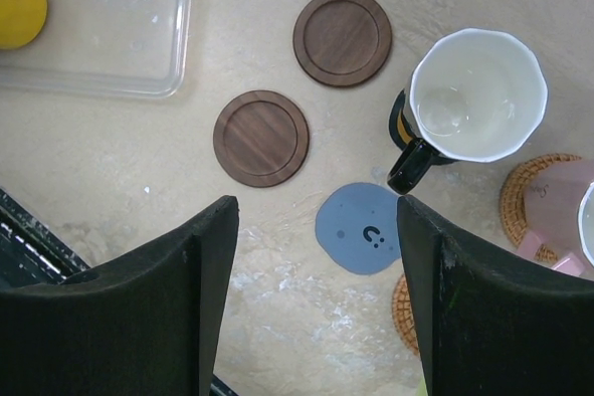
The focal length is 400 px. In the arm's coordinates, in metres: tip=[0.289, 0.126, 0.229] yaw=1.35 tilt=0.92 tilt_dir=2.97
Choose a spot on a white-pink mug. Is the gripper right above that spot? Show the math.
White-pink mug: pixel (580, 202)
Going straight down, the gripper lands at: (337, 182)
Error right in the picture ~ 0.150 m
Error up in the picture ~ -0.008 m
Picture right, in the arm's axes = (cos(yaw), sin(yaw)) = (cos(1.35), sin(1.35)) = (0.219, 0.976)
Picture up, in the arm's axes = (-sin(yaw), cos(yaw)) = (-0.976, 0.219)
Move = error right * picture right + error up * picture up = 0.150 * (0.219, 0.976) + (-0.008) * (-0.976, 0.219) = (0.041, 0.145) m
Goal = tip + move = (0.289, 0.126) + (0.041, 0.145) = (0.330, 0.271) m
Distance to move = sqrt(0.041**2 + 0.145**2) = 0.151 m
Lined up (within 0.02 m)? 0.151 >= 0.02, so no
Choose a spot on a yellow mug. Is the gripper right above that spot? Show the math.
Yellow mug: pixel (19, 3)
Going straight down, the gripper lands at: (337, 182)
Error right in the picture ~ -0.281 m
Error up in the picture ~ 0.164 m
Picture right, in the arm's axes = (cos(yaw), sin(yaw)) = (cos(1.35), sin(1.35)) = (0.219, 0.976)
Picture up, in the arm's axes = (-sin(yaw), cos(yaw)) = (-0.976, 0.219)
Move = error right * picture right + error up * picture up = -0.281 * (0.219, 0.976) + 0.164 * (-0.976, 0.219) = (-0.222, -0.238) m
Goal = tip + move = (0.289, 0.126) + (-0.222, -0.238) = (0.067, -0.112) m
Distance to move = sqrt((-0.222)**2 + (-0.238)**2) = 0.325 m
Lined up (within 0.02 m)? 0.325 >= 0.02, so no
